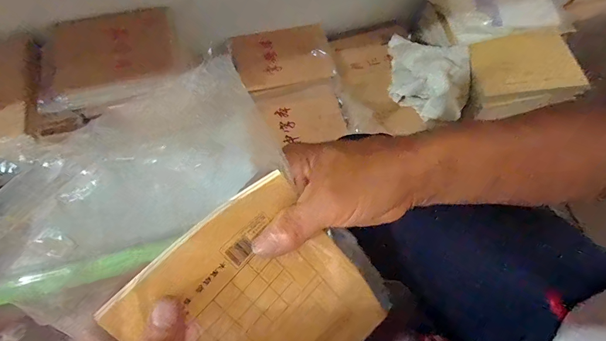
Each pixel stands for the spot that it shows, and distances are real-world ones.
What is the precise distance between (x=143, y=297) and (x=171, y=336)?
0.094 ft

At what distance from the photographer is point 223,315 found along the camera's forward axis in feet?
0.664

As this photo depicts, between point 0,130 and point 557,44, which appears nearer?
point 0,130

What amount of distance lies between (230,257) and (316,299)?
70 millimetres

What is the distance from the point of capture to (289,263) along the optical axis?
0.223 m

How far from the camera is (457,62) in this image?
575mm

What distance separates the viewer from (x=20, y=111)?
0.494 meters

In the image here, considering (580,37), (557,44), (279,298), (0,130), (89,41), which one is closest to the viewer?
(279,298)

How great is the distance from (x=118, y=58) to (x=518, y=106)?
0.694 metres

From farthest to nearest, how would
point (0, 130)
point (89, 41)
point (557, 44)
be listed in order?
point (557, 44)
point (89, 41)
point (0, 130)

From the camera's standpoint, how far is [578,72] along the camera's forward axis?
22.60 inches

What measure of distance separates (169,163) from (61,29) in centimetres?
27.8

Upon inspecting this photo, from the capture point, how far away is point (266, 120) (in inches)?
24.66

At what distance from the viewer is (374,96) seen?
0.670 m

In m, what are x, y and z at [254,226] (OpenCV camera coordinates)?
(-0.031, 0.036, 0.214)

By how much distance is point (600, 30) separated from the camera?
109.4 centimetres

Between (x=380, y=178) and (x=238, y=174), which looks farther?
(x=238, y=174)

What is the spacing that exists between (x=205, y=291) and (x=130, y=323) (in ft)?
0.138

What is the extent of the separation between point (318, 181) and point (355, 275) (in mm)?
94

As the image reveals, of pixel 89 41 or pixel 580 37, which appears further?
pixel 580 37

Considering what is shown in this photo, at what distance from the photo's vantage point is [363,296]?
0.845 ft

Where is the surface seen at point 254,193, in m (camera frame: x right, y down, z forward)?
(-0.030, 0.014, 0.202)

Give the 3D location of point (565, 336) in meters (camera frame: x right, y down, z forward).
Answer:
(0.216, 0.137, 0.272)
